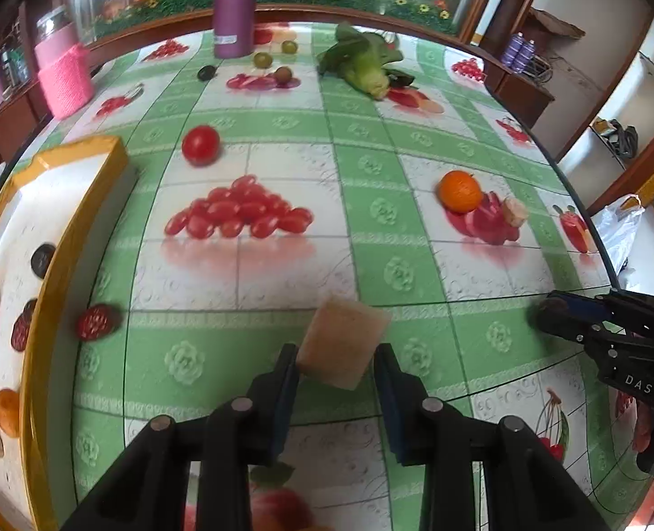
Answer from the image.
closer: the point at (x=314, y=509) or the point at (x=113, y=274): the point at (x=314, y=509)
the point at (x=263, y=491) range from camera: 10cm
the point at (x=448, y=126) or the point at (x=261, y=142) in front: the point at (x=261, y=142)
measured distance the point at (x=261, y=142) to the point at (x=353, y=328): 18cm
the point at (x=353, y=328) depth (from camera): 10cm
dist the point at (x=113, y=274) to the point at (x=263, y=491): 15cm
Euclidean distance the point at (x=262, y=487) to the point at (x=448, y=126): 37cm
